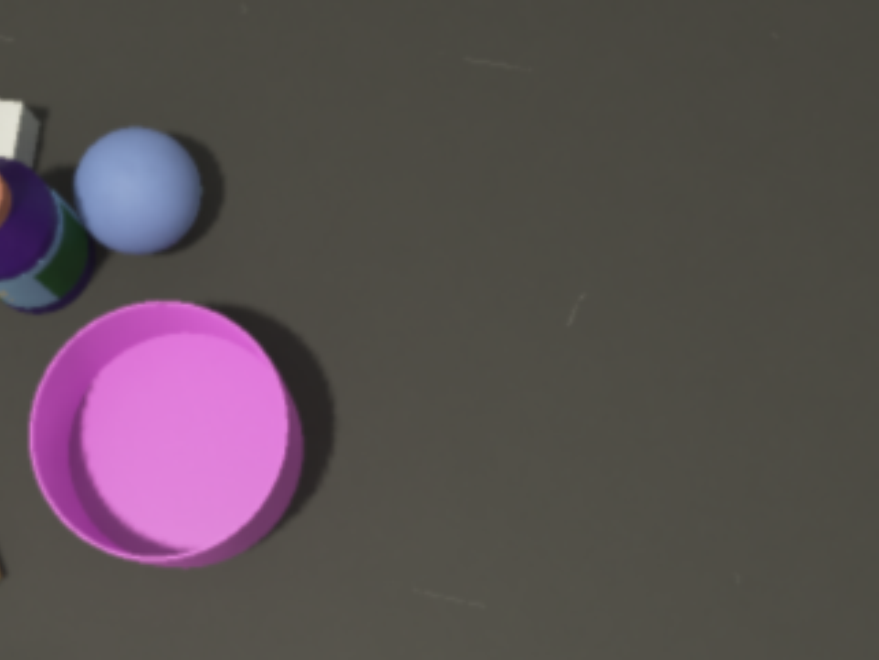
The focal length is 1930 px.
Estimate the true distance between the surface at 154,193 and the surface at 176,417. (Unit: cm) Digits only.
10.2
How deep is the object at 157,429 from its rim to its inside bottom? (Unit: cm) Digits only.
5.2
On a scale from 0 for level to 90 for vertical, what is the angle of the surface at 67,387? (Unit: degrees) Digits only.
88
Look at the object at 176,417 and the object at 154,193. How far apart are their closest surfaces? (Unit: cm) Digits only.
3.2
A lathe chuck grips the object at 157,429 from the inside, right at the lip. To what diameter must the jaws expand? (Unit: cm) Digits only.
10.9
